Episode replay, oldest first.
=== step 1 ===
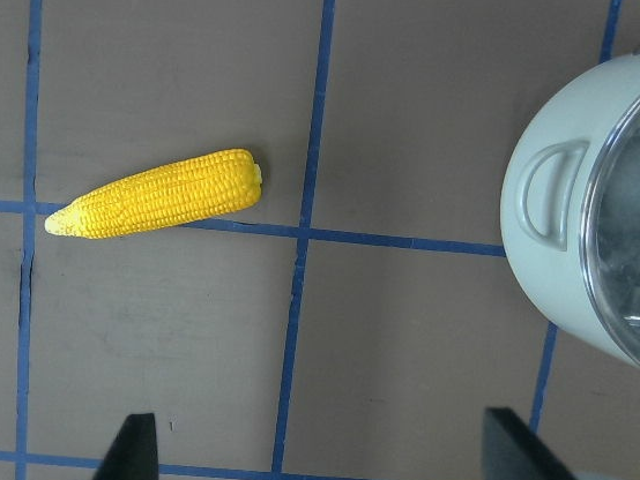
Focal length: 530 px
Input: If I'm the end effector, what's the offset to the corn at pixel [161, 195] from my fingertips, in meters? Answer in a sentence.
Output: Reaching the corn at pixel [161, 195] means the fingers travel 0.10m to the left, 0.06m up and 0.27m forward.
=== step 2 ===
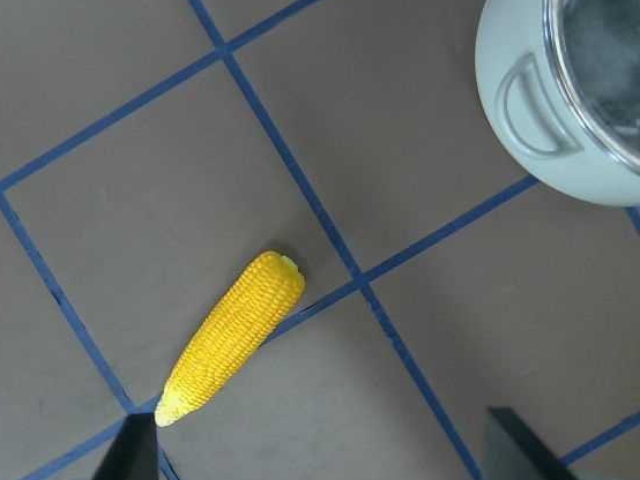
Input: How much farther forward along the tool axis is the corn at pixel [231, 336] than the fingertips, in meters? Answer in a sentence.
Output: Along the gripper's pointing direction, the corn at pixel [231, 336] lies ahead of the fingertips by 0.27m.
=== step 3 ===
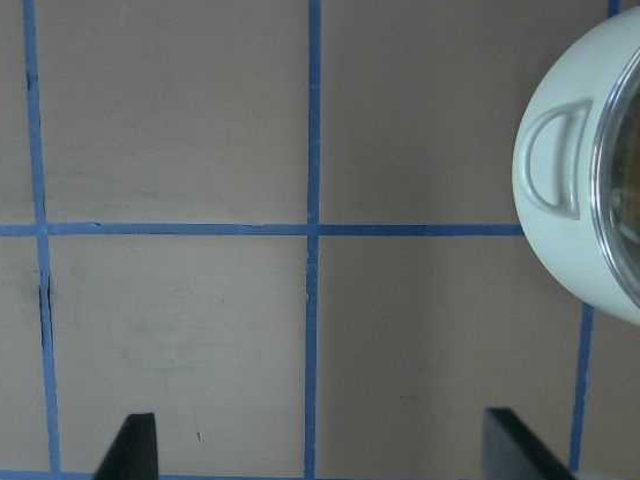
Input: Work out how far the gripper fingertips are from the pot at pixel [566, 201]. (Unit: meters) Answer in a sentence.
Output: The Euclidean distance from the gripper fingertips to the pot at pixel [566, 201] is 0.26m.
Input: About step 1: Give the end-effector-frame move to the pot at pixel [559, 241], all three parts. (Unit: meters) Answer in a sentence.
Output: Measured from the fingertips in the gripper frame, the pot at pixel [559, 241] lies 0.18m to the right, 0.03m up and 0.20m forward.
